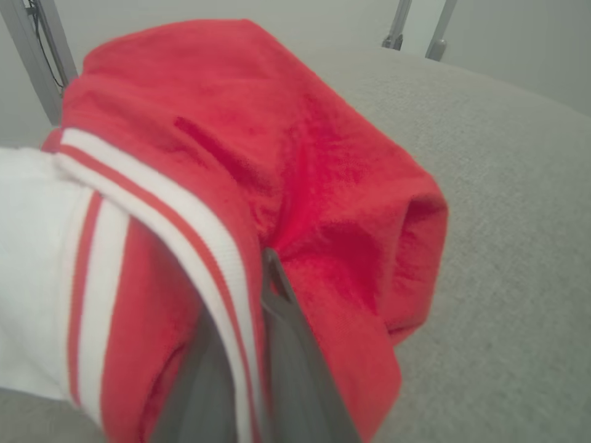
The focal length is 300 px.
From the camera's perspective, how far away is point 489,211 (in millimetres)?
236

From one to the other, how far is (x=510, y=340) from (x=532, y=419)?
3.7cm

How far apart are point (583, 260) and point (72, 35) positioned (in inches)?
24.62

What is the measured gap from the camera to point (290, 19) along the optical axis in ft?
2.297

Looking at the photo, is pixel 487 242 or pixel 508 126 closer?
pixel 487 242

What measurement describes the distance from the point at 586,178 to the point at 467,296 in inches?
8.72

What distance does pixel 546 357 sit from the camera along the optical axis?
0.504ft

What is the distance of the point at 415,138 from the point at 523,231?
0.396 ft

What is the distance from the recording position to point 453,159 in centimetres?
28.0

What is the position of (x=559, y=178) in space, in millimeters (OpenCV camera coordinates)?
(231, -38, 287)

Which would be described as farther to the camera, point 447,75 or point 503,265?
point 447,75

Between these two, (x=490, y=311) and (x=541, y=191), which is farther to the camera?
(x=541, y=191)

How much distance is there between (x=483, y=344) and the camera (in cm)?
15.3

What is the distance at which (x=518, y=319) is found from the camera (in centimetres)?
16.8

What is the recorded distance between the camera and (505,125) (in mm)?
346

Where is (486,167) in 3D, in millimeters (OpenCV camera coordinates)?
(162, -46, 279)

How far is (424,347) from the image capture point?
14.5 centimetres

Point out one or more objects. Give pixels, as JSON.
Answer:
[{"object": "garment", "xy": [294, 153]}]
